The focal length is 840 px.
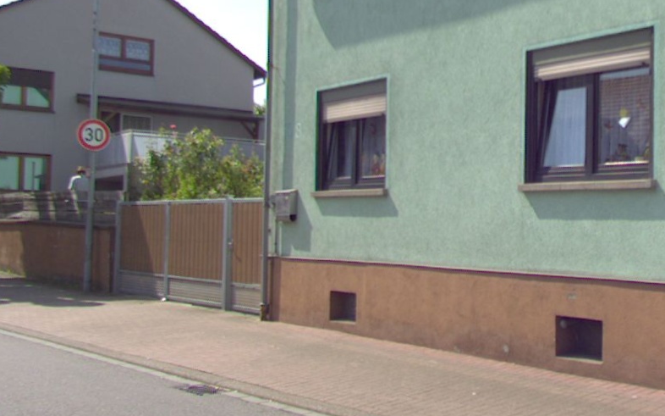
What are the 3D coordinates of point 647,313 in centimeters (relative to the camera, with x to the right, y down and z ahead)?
(263, 87, 675)

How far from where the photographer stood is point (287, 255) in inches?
468

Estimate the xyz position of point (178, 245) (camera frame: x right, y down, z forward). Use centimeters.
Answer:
(-248, 59, 1492)

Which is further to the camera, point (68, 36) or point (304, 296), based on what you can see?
point (68, 36)

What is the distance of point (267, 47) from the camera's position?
1199cm

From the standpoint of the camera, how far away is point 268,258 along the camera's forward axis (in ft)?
39.6

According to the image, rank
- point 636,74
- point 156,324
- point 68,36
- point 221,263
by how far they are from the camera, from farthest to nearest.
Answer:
1. point 68,36
2. point 221,263
3. point 156,324
4. point 636,74

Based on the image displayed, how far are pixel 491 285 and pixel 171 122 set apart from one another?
1006 inches

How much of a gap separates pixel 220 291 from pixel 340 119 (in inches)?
160

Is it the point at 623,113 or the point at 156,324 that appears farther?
the point at 156,324

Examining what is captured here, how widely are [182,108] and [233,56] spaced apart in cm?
290

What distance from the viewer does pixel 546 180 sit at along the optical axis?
311 inches

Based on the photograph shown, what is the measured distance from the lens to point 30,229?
2076 cm

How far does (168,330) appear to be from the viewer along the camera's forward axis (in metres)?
12.1

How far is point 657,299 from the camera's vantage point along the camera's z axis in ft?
21.9

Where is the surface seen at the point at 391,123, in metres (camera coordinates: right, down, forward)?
(0.75, -1.03, 10.63)

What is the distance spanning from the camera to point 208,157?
19.6 m

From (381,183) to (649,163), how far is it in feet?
12.6

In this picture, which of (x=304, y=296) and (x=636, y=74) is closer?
(x=636, y=74)

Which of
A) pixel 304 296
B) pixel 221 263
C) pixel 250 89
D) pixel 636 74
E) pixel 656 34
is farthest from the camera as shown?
pixel 250 89

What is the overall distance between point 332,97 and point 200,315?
4.46 meters

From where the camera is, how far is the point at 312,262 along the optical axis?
11.4m

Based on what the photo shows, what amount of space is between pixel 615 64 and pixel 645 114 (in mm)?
543
